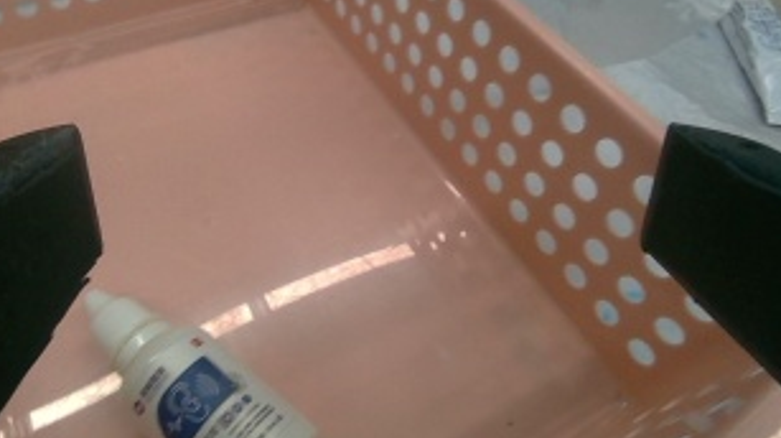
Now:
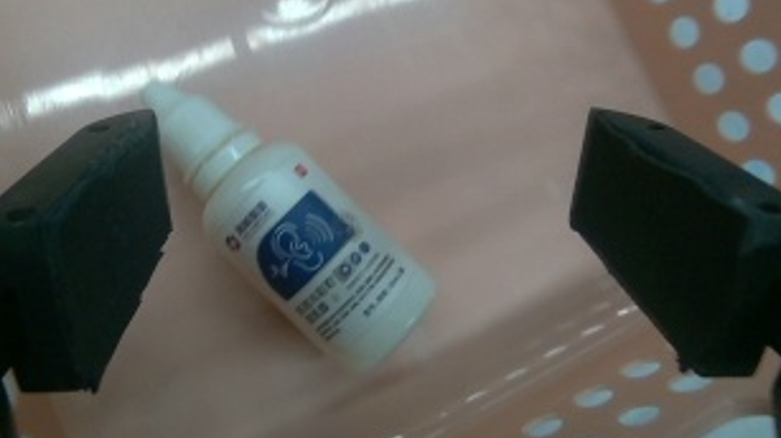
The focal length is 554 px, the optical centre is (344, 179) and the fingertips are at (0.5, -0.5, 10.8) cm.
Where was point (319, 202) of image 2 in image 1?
[209, 364]
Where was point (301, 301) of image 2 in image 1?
out of view
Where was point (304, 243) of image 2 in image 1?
[193, 398]
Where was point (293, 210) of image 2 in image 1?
[186, 371]
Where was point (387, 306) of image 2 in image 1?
out of view
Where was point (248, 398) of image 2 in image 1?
out of view
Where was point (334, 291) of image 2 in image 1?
out of view
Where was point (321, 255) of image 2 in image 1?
[208, 407]
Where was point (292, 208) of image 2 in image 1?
[186, 370]
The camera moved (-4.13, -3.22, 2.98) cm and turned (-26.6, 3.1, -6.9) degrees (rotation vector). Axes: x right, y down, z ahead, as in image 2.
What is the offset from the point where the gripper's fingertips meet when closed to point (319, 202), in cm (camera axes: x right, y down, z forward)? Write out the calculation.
Same point in image 1: (209, 364)
Lens distortion: small
Corrected for the turn = (209, 364) rotated by (26.6, -3.1, 6.9) degrees = (176, 82)
Parallax in x = 176 - 319 = -143 px
Pixels from centre = 176 - 344 = -168 px
Depth = (focal length * move right - pixels from centre * move ahead) / parallax = (554 * (-4.13) - (-168) * 2.98) / (-143) = (-2288.02 - (-500.64)) / (-143) = -1787.38 / (-143) = 12.5 cm
Right of the camera = (x - centre x) * depth / focal length = (319 - 344) * 12.5 / 554 = -0.6 cm
Down from the camera = (y - centre y) * depth / focal length = (202 - 179) * 12.5 / 554 = 0.5 cm
From the fingertips = (right, down, depth) - fingertips = (-0.6, 0.5, 12.5) - (0.5, -0.5, 10.8) = (-1.1, 1.0, 1.7) cm
Between the fingers? maybe
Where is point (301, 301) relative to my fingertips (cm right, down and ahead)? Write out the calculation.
Same point in image 1: out of view, so can't triangulate
Depth by eye: about 12.3 cm
Right of the camera = (x - centre x) * depth / focal length = (301 - 344) * 12.3 / 554 = -1.0 cm
Down from the camera = (y - centre y) * depth / focal length = (301 - 179) * 12.3 / 554 = 2.7 cm
From the fingertips = (right, down, depth) - fingertips = (-1.0, 2.7, 12.3) - (0.5, -0.5, 10.8) = (-1.5, 3.2, 1.5) cm
Between the fingers? no
